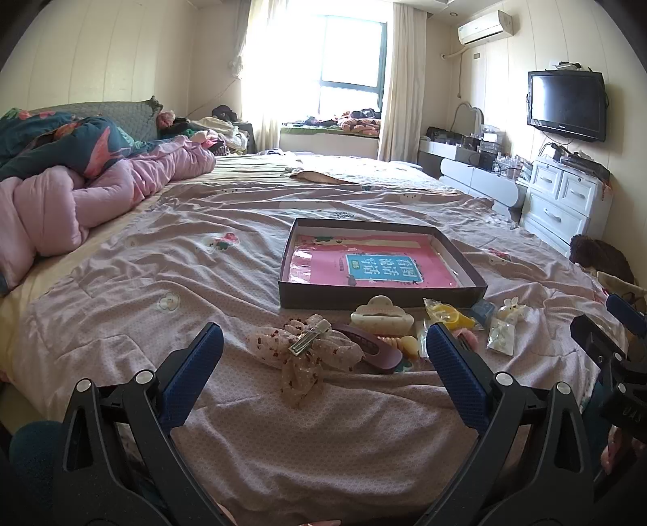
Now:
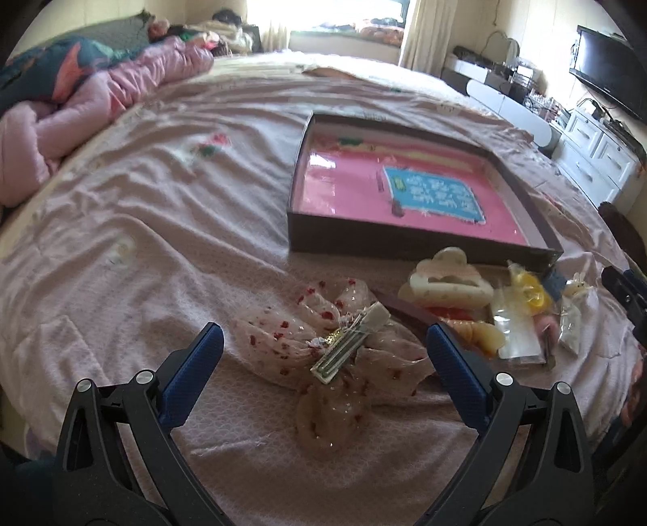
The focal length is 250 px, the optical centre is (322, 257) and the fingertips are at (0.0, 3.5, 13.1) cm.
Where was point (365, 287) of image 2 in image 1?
[320, 316]
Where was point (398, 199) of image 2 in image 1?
[353, 274]
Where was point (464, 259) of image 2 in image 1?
[390, 302]
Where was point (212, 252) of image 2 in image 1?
[233, 305]
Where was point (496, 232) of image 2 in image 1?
[431, 286]
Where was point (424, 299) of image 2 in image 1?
[362, 325]
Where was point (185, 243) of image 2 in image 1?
[216, 300]
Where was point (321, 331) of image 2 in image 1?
[295, 334]
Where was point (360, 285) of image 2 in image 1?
[318, 315]
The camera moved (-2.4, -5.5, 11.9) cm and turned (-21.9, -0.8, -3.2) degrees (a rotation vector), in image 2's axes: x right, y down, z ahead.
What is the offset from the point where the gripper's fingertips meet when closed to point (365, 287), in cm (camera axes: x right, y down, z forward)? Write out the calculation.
In image 1: (320, 316)
Lens distortion: small
Corrected for the turn = (320, 316) rotated by (21.9, 0.8, 3.2) degrees = (323, 219)
Parallax in y = 219 - 287 = -68 px
Pixels from centre = 219 - 257 = -38 px
Depth = (focal length × move down - pixels from centre × move ahead) / parallax = (250 × (-5.5) - (-38) × 11.9) / (-68) = (-1375 - (-452.2)) / (-68) = -922.8 / (-68) = 13.6 cm
Right of the camera = (x - centre x) × depth / focal length = (365 - 322) × 13.6 / 250 = 2.3 cm
Down from the camera = (y - centre y) × depth / focal length = (287 - 257) × 13.6 / 250 = 1.6 cm
Offset = (right, down, depth) - fingertips = (2.3, 1.6, 13.6) - (0.0, 3.5, 13.1) = (2.3, -1.9, 0.5) cm
Would closing now pinch that exact spot? maybe
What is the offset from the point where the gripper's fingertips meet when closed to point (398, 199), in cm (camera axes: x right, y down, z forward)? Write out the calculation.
In image 1: (353, 274)
Lens distortion: too large to triangulate
Depth by eye ≈ 24.8 cm
Right of the camera ≈ 8.0 cm
Down from the camera ≈ -6.1 cm
Offset = (right, down, depth) - fingertips = (8.0, -6.1, 24.8) - (0.0, 3.5, 13.1) = (8.0, -9.6, 11.7) cm
Would closing now pinch that exact spot? no
